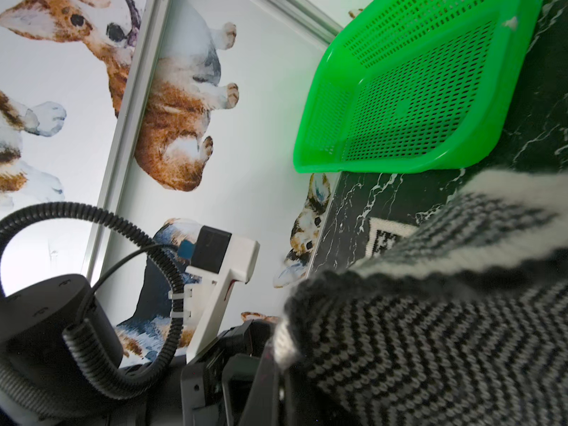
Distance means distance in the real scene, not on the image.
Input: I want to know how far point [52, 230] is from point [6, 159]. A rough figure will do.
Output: 5 inches
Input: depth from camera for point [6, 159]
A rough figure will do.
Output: 15 inches
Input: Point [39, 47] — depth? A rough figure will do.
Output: 15 inches
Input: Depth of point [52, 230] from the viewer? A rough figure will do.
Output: 16 inches
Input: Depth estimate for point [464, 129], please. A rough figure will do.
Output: 8 inches
